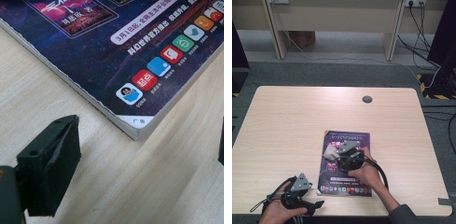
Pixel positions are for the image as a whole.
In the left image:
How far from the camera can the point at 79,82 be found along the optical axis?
0.124 meters

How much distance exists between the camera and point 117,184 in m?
0.108

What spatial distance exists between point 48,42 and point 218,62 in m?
0.120

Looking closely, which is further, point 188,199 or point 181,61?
point 181,61

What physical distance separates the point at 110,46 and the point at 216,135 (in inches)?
3.54

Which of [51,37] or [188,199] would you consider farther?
[51,37]

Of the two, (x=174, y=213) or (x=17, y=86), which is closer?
(x=174, y=213)

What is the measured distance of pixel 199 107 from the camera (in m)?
0.127

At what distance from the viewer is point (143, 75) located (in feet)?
0.416

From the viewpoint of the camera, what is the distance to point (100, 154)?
114 millimetres

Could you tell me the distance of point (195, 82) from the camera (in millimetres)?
135

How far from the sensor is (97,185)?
0.352 ft

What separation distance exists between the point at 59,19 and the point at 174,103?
99mm

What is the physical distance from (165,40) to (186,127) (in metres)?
0.064

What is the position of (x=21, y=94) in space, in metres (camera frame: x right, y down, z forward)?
(-0.054, -0.011, 0.130)

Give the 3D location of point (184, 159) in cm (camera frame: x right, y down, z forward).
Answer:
(4.2, 2.8, 11.3)

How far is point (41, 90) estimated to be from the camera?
5.15 inches

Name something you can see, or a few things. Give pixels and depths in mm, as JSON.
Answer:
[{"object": "magazine", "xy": [137, 124], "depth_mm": 108}]
